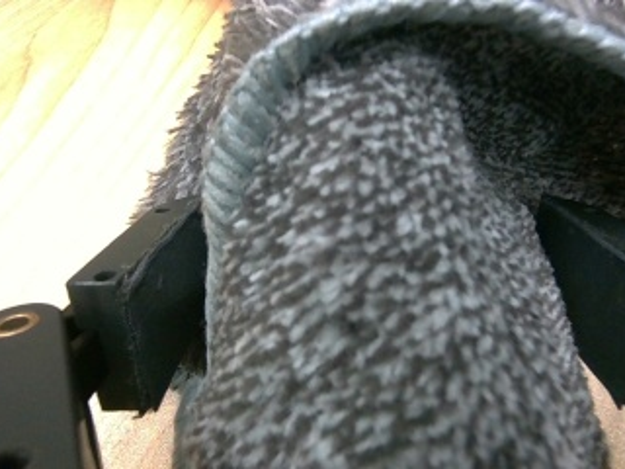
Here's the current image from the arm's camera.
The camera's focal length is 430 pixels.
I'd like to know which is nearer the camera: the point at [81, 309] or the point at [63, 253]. The point at [81, 309], it seems.
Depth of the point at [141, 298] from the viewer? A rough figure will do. Estimated at 0.07 m.
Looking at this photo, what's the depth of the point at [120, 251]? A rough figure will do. Looks like 0.07 m.
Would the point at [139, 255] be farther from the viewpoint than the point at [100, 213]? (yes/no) no
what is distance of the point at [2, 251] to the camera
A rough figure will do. Estimated at 0.12 m.
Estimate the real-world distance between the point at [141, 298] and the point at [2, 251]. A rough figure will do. It comes to 0.07 m.
